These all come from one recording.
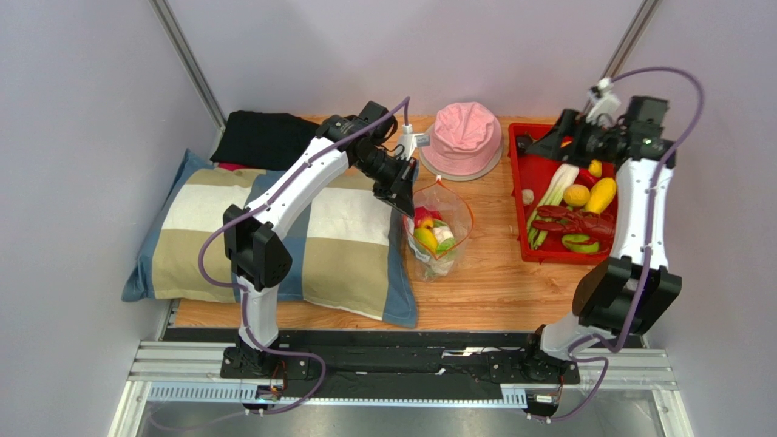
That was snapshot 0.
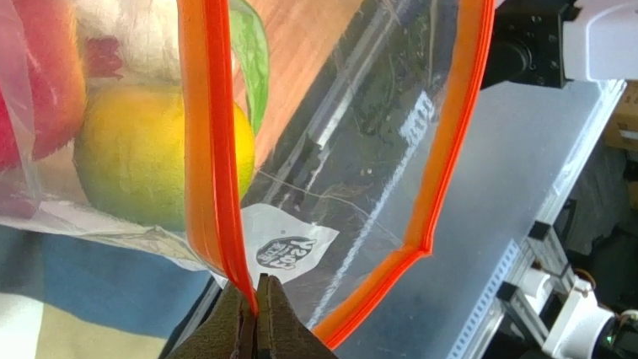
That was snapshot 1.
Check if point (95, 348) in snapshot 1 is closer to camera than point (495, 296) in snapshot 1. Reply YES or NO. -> YES.
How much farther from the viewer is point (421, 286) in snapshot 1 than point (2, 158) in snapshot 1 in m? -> 0.510 m.
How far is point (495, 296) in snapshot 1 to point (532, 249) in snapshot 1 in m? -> 0.110 m.
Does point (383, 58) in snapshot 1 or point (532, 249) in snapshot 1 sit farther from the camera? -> Point (532, 249) in snapshot 1.
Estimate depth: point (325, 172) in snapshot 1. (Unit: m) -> 0.496 m.
